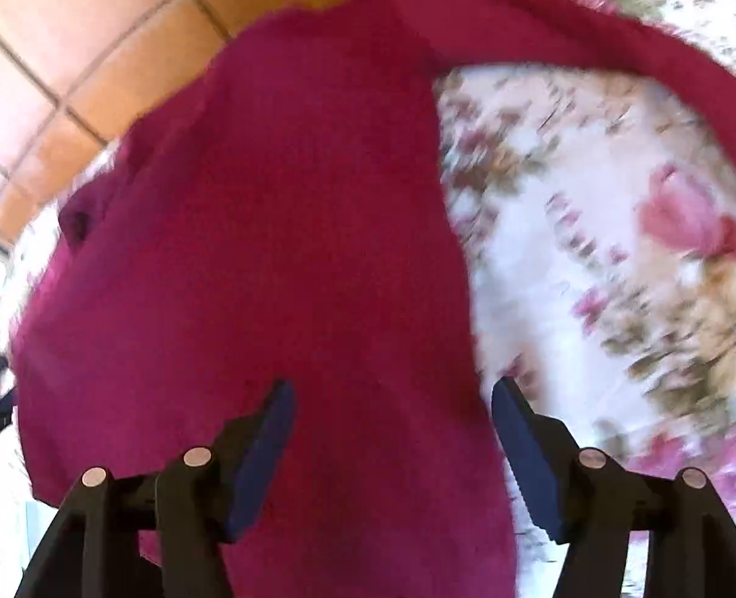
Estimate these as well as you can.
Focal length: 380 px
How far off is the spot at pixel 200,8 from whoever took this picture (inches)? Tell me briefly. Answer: The spot at pixel 200,8 sits 15.3 inches from the camera.
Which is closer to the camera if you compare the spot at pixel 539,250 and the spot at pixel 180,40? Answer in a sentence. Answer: Weighing the spot at pixel 539,250 against the spot at pixel 180,40 for camera distance, the nearer is the spot at pixel 539,250.
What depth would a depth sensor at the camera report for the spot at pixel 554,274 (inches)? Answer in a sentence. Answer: In this image, the depth of the spot at pixel 554,274 is roughly 5.6 inches.
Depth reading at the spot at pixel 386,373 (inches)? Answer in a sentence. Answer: Seen from the camera, the spot at pixel 386,373 lies at a depth of 5.5 inches.
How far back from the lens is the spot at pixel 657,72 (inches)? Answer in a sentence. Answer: In this image, the depth of the spot at pixel 657,72 is roughly 6.0 inches.
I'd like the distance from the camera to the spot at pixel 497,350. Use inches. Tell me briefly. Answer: The depth of the spot at pixel 497,350 is 5.5 inches.
